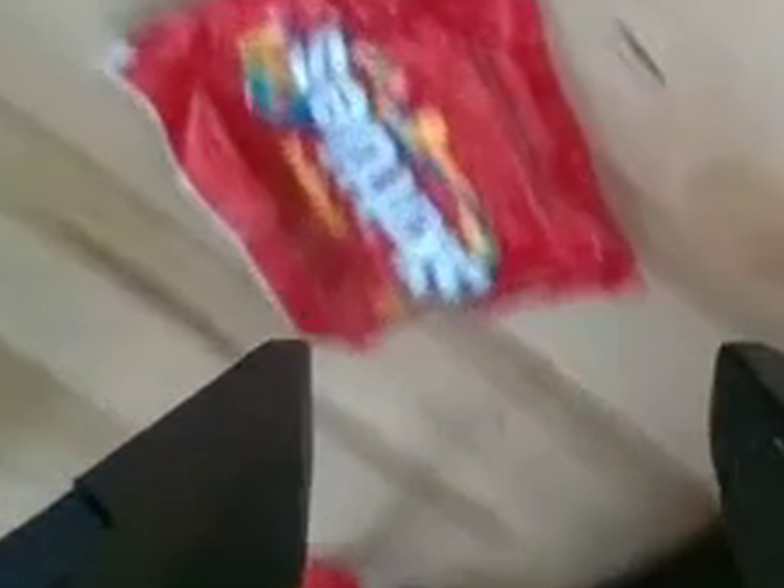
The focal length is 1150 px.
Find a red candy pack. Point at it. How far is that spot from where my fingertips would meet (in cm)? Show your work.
Where the fingertips would meet: pixel (547, 411), depth ≈ 10.9 cm
Red candy pack: pixel (351, 92), depth ≈ 19.6 cm
Forward = object depth - fingertip depth = 19.6 - 10.9 = 8.7 cm
Right of the fingertips ≈ -2.5 cm
Down from the fingertips ≈ -4.0 cm
Distance = √(forward² + right² + down²) = √(8.7² + (-2.5)² + (-4.0)²) = 9.9 cm
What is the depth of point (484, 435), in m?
0.251
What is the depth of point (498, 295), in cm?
21.7
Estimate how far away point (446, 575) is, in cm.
28.1
